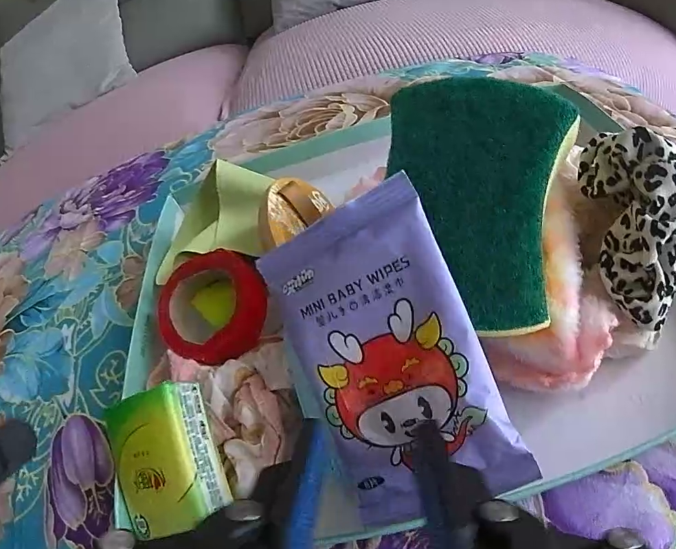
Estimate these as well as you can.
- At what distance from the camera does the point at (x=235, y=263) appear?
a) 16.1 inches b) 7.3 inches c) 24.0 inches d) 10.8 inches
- b) 7.3 inches
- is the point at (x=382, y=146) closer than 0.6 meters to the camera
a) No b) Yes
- b) Yes
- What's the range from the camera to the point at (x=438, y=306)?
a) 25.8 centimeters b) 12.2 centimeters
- b) 12.2 centimeters
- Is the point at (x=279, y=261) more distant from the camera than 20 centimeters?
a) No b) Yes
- a) No
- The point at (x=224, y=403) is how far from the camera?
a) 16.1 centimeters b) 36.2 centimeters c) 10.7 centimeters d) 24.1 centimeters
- a) 16.1 centimeters
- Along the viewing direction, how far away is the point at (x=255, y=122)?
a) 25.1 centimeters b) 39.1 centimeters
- b) 39.1 centimeters
